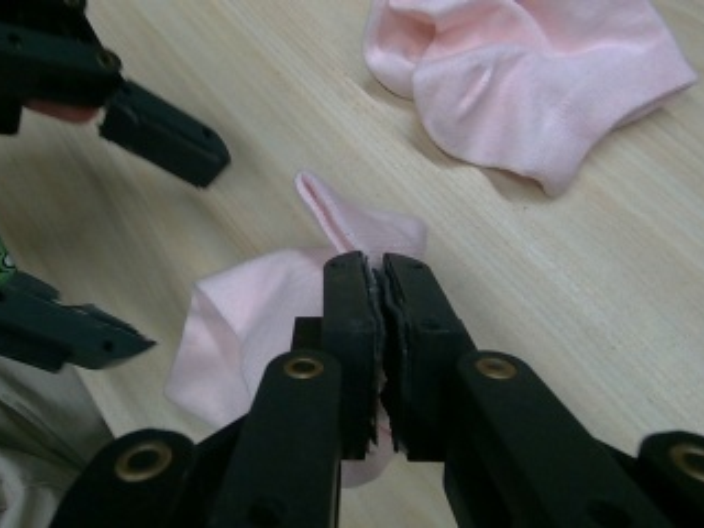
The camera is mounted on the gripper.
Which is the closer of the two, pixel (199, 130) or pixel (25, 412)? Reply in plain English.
Pixel (199, 130) is closer to the camera.
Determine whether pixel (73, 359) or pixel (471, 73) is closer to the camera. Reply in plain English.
Should be pixel (73, 359).
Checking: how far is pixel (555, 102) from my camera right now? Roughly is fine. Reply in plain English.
I'd estimate 17 cm.
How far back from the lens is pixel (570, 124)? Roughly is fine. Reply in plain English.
About 17 cm from the camera.
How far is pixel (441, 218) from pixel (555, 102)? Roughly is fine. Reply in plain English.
They're about 6 cm apart.
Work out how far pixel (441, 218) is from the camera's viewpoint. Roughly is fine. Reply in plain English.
Pixel (441, 218) sits about 18 cm away.
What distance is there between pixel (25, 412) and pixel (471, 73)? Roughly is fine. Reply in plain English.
roughly 27 cm
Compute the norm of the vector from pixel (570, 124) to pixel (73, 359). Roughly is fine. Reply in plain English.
It's about 17 cm.
